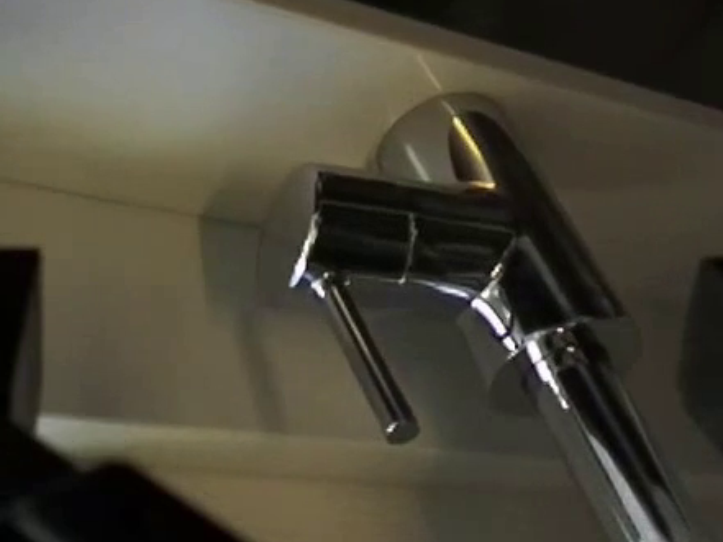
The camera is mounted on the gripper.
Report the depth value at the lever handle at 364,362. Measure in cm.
Approx. 35.2cm.
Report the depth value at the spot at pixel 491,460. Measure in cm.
Approx. 46.4cm.
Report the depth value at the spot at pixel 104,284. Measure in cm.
Approx. 40.3cm.
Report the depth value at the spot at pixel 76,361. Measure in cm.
Approx. 37.2cm.
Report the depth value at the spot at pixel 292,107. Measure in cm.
Approx. 43.1cm.
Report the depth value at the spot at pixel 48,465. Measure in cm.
Approx. 10.3cm.
